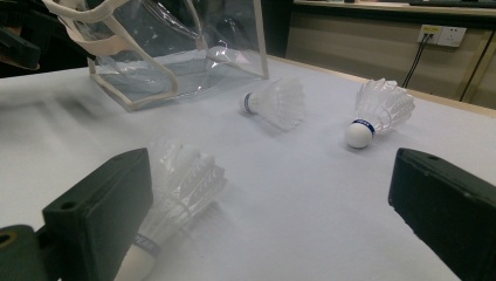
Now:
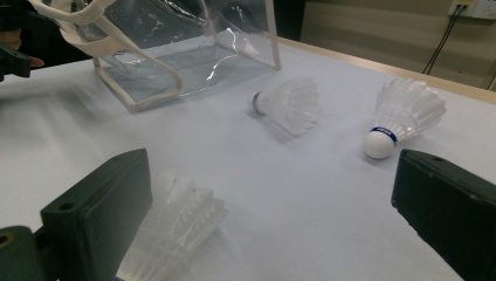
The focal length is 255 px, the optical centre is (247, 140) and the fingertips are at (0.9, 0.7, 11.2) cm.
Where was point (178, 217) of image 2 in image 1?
[184, 178]
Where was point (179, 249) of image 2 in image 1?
[184, 209]
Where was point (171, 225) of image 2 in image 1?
[178, 184]
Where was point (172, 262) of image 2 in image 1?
[177, 221]
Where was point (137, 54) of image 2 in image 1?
[139, 55]
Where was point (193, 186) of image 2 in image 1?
[198, 152]
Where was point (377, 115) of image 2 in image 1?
[356, 111]
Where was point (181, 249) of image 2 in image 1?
[186, 209]
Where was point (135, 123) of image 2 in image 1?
[132, 120]
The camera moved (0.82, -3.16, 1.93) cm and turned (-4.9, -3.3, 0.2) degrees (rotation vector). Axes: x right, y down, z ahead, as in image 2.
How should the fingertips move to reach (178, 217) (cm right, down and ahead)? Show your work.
Same point in image 1: (184, 178)
Lens distortion: small
With the camera's turn undone = (184, 178) rotated by (4.9, 3.3, -0.2) degrees = (200, 156)
Parallax in y = 156 - 217 = -61 px
Pixels from centre = 156 - 140 = 16 px
Depth = (focal length × move down - pixels from centre × move ahead) / parallax = (255 × (-3.16) - 16 × 1.93) / (-61) = (-805.8 - 30.88) / (-61) = -836.68 / (-61) = 13.7 cm
Right of the camera = (x - centre x) × depth / focal length = (178 - 247) × 13.7 / 255 = -3.7 cm
Down from the camera = (y - centre y) × depth / focal length = (217 - 140) × 13.7 / 255 = 4.1 cm
From the fingertips = (right, down, depth) - fingertips = (-3.7, 4.1, 13.7) - (0.9, 0.7, 11.2) = (-4.6, 3.4, 2.5) cm
Between the fingers? no
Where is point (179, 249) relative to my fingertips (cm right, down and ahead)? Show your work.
Same point in image 1: (184, 209)
Lens distortion: small
With the camera's turn undone = (184, 209) rotated by (4.9, 3.3, -0.2) degrees = (201, 186)
Parallax in y = 186 - 249 = -63 px
Pixels from centre = 186 - 140 = 46 px
Depth = (focal length × move down - pixels from centre × move ahead) / parallax = (255 × (-3.16) - 46 × 1.93) / (-63) = (-805.8 - 88.78) / (-63) = -894.58 / (-63) = 14.2 cm
Right of the camera = (x - centre x) × depth / focal length = (179 - 247) × 14.2 / 255 = -3.8 cm
Down from the camera = (y - centre y) × depth / focal length = (249 - 140) × 14.2 / 255 = 6.1 cm
From the fingertips = (right, down, depth) - fingertips = (-3.8, 6.1, 14.2) - (0.9, 0.7, 11.2) = (-4.7, 5.4, 3.0) cm
Between the fingers? no
